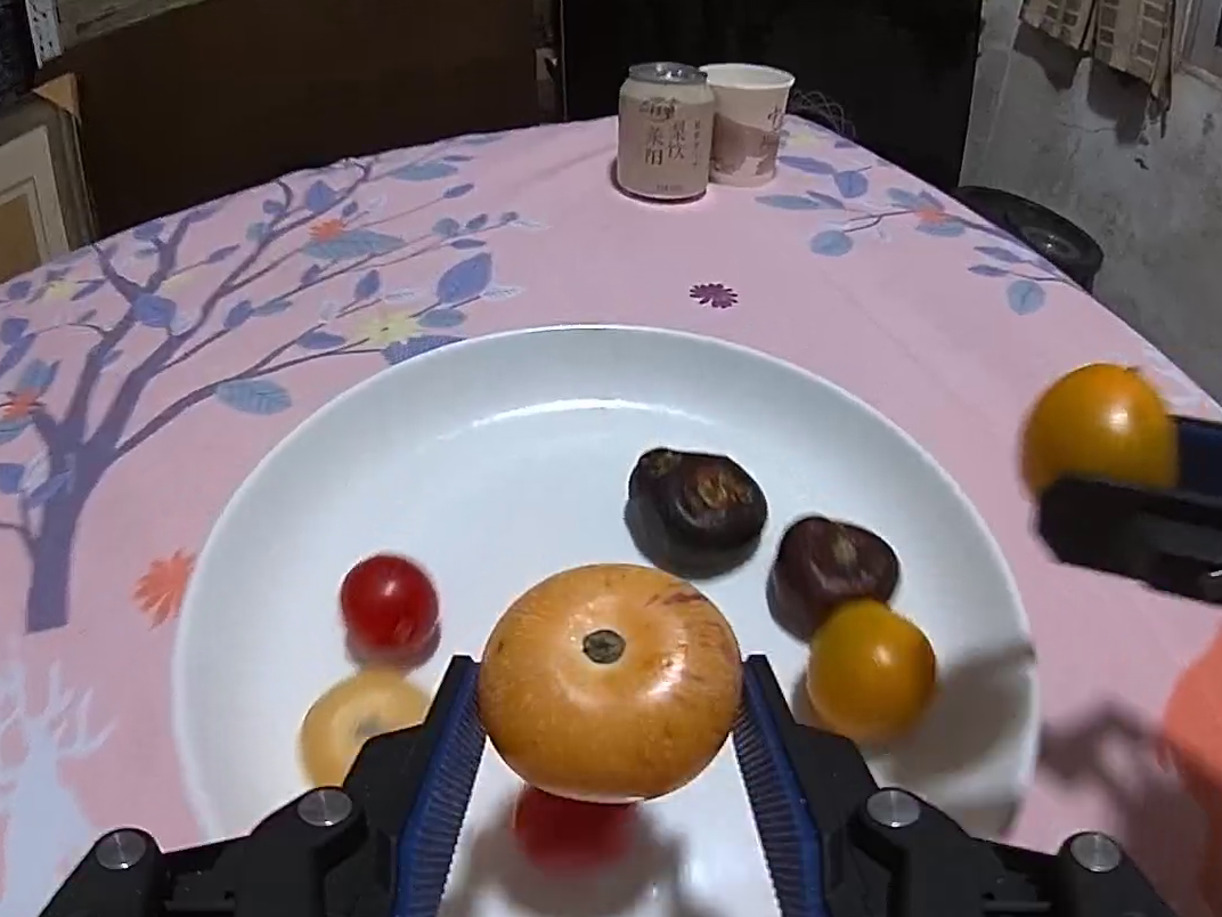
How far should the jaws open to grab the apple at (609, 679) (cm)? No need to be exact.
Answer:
About 4 centimetres.
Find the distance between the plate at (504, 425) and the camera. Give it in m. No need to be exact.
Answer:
It's about 0.27 metres away.
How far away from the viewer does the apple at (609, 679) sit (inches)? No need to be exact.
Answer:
About 4 inches from the camera.
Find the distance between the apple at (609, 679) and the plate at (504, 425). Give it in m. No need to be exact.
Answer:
It comes to 0.18 metres.
